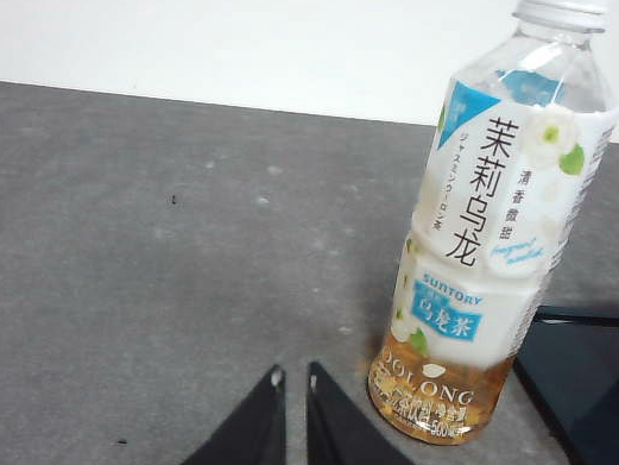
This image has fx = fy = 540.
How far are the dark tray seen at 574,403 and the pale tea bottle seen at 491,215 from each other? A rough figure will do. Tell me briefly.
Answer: Approximately 170 millimeters.
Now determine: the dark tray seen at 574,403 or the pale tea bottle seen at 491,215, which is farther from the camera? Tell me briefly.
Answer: The dark tray.
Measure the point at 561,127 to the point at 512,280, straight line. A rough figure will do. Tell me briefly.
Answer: They're about 60 millimeters apart.
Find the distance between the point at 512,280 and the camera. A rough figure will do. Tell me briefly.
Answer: Approximately 209 millimeters.
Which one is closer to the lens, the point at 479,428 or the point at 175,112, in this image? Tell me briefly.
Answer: Looks like the point at 479,428.
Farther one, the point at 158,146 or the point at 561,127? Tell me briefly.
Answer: Looks like the point at 158,146.
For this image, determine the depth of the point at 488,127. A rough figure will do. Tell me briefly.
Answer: Approximately 192 millimeters.
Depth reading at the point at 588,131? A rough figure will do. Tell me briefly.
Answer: Depth: 180 millimeters.
